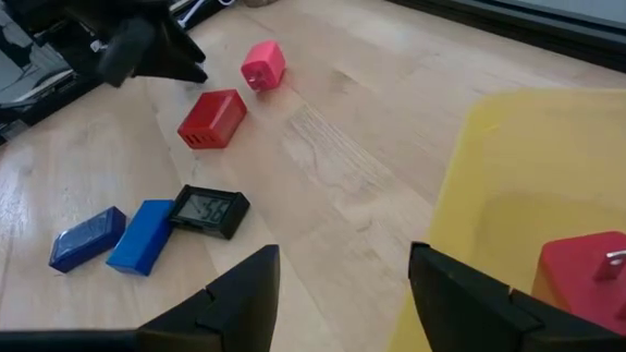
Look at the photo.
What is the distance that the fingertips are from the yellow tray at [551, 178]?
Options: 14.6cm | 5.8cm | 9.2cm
14.6cm
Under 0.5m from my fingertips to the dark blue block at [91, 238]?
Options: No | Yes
Yes
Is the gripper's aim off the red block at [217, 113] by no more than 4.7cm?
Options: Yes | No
No
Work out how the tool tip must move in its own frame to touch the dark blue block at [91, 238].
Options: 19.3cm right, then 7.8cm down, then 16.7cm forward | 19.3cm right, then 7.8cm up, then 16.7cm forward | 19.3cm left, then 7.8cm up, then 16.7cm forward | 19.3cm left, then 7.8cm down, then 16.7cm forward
19.3cm left, then 7.8cm down, then 16.7cm forward
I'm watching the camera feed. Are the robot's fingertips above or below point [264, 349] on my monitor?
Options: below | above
above
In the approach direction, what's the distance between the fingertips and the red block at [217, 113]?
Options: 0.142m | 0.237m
0.237m
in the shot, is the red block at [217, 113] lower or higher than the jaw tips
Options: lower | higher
higher
